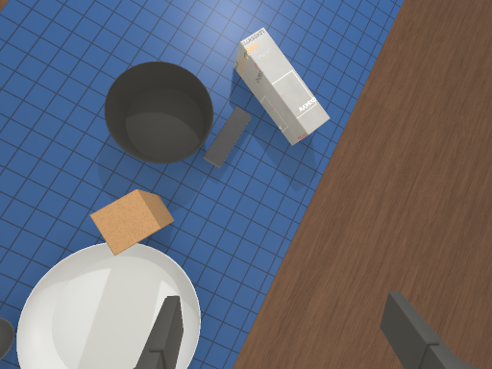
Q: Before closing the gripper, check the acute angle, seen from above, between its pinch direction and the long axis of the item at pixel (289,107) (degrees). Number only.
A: 53
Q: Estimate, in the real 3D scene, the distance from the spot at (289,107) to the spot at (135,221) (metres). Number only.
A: 0.248
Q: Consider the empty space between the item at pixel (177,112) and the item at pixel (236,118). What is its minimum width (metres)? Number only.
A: 0.012
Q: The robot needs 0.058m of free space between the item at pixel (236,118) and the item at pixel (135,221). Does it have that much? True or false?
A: true
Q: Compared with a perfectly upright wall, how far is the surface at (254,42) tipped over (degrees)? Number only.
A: 90
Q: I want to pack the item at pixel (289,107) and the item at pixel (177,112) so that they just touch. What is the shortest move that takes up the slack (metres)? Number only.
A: 0.075
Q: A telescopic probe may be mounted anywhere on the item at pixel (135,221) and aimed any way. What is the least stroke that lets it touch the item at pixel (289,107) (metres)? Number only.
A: 0.215
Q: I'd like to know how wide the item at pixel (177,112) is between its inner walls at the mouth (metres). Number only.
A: 0.135
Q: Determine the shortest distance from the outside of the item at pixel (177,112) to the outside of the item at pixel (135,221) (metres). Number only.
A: 0.039
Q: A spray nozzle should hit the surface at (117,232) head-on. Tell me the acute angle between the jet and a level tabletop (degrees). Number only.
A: 90
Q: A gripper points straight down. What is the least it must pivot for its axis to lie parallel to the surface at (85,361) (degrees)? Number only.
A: 90
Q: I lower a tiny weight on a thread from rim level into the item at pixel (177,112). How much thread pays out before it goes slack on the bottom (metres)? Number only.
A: 0.051
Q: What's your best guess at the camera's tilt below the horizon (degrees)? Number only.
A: 78
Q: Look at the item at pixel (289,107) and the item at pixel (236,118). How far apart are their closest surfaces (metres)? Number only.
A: 0.033
